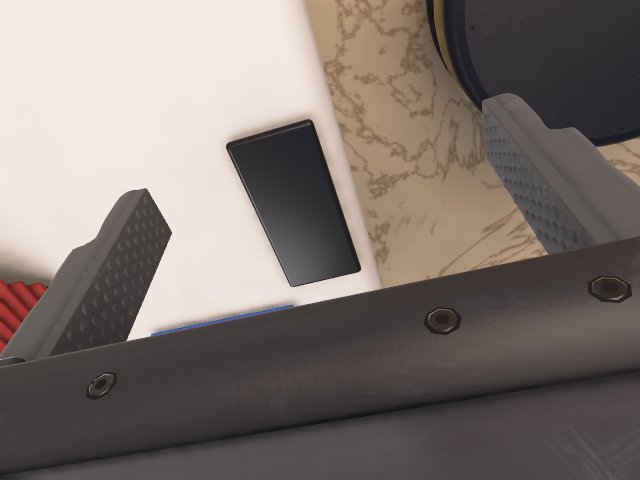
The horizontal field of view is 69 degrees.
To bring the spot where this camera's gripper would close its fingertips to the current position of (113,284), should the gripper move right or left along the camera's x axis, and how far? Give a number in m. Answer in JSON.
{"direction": "left", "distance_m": 0.054}

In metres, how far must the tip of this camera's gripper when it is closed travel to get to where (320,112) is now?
0.195

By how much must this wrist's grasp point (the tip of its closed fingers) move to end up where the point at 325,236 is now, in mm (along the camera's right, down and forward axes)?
(7, 20, 236)

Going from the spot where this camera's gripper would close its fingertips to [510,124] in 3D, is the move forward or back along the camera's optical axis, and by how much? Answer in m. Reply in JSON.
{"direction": "back", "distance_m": 0.031}

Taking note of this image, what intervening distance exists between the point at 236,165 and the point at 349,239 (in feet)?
0.369

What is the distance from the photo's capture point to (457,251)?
136.6cm

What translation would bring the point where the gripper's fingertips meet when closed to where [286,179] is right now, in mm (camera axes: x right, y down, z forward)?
(-23, -24, 203)

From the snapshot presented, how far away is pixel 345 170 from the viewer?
0.372 m

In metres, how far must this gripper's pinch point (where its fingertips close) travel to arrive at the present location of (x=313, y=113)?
0.193

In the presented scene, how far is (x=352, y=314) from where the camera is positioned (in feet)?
0.219

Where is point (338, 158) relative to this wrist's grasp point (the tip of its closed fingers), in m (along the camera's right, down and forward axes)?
(0.017, -0.041, 0.208)

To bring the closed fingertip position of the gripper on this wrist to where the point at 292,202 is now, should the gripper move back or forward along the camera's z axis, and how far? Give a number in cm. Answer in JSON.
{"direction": "forward", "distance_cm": 21.5}

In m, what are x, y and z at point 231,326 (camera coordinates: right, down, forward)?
(-0.014, 0.013, 0.072)

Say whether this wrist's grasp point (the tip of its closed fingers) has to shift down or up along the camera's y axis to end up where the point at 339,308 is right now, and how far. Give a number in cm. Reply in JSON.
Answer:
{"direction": "down", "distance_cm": 3.3}

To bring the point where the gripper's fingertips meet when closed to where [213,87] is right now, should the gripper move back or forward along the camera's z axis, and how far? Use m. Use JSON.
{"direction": "forward", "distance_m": 0.168}

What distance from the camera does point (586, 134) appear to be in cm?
87.1

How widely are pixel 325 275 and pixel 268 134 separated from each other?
141mm

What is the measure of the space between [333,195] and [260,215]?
62 mm

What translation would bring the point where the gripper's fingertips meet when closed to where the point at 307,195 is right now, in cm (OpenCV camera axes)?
(-0.7, -1.2, 21.1)

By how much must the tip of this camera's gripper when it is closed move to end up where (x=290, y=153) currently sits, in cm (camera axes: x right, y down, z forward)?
(-1.9, -4.1, 18.9)
